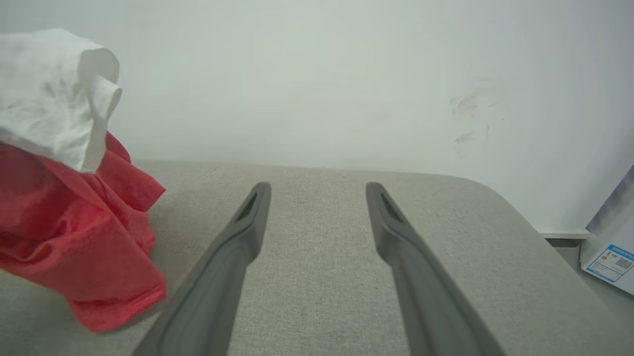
Of the two, point (522, 271) and point (477, 72), the one nearest the camera is point (522, 271).
Point (166, 116) has a depth from the camera of 602 mm.
In this photo, of point (530, 82) and point (542, 188), the more distant one is point (542, 188).
The camera is separated from point (469, 121) by 568 mm.
Between point (530, 82) and point (166, 116), the distance is 860 mm.
The distance separating point (552, 13) and point (469, 121) is roughly 253 mm.
The depth of point (552, 13) is 450 mm.
Going straight from point (477, 72) to point (542, 188) covers 403 mm.
